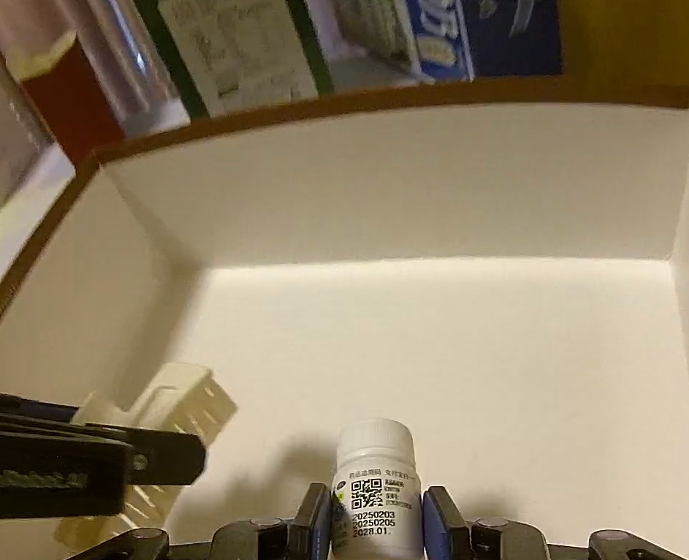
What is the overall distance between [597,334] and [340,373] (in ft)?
0.462

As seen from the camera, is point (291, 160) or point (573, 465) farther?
point (291, 160)

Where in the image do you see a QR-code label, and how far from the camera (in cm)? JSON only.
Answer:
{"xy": [372, 498], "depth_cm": 13.0}

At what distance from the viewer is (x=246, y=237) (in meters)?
0.353

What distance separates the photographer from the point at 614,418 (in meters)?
0.233

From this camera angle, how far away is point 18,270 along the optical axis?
26.4cm

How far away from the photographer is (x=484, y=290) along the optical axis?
307 mm

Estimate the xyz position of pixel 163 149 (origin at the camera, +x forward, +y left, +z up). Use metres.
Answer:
(0.309, 0.107, 0.080)

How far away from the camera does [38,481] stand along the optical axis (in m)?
0.104

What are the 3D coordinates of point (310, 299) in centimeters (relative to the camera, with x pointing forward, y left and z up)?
(33.9, 2.1, -1.2)

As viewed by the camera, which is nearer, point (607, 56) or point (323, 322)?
point (323, 322)

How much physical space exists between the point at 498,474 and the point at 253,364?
15.6cm

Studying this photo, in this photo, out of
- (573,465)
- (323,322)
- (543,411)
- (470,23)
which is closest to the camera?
(573,465)

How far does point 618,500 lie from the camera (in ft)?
0.677

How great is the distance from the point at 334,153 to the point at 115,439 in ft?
0.641

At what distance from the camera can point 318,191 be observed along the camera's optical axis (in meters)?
0.311

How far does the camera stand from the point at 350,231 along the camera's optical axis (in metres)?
0.328

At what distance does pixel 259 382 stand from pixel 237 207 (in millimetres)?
108
